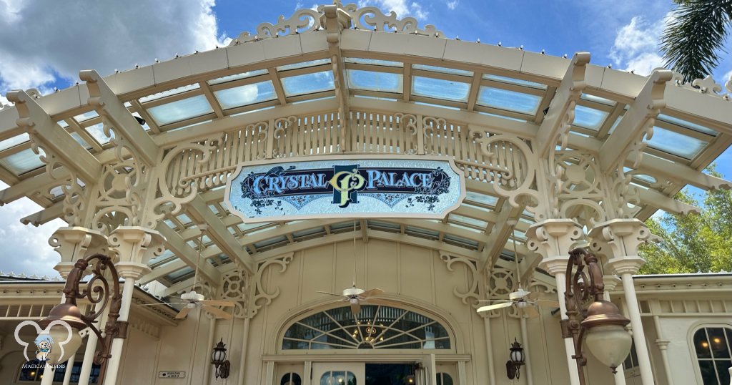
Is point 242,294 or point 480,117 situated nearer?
point 480,117

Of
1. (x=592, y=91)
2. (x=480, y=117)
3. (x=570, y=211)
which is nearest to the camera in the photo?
(x=592, y=91)

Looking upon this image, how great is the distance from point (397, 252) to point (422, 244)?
0.57 metres

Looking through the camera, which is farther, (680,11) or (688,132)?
(680,11)

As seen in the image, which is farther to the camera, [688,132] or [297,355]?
[297,355]

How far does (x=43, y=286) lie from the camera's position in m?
7.51

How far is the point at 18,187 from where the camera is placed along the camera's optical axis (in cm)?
614

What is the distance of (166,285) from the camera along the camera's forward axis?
11055mm

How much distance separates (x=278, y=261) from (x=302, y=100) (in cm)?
542

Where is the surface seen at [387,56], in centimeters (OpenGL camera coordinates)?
(22, 139, -509)

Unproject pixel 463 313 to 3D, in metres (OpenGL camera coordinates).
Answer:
(1.99, -2.47, -10.10)

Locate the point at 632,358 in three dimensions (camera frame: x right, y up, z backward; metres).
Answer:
(4.20, -2.61, -7.80)

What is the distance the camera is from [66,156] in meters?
5.34

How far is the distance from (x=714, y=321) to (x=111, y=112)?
329 inches

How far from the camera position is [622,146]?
5.09m

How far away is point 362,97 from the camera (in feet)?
19.8

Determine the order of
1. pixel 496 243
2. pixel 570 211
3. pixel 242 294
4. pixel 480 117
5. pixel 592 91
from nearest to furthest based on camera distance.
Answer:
pixel 592 91 < pixel 480 117 < pixel 570 211 < pixel 496 243 < pixel 242 294

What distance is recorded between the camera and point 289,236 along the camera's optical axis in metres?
10.4

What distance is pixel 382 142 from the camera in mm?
5949

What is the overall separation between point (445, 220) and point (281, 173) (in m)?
4.60

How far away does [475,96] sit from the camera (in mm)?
5605

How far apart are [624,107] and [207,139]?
4704 mm

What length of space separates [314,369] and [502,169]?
6239 millimetres
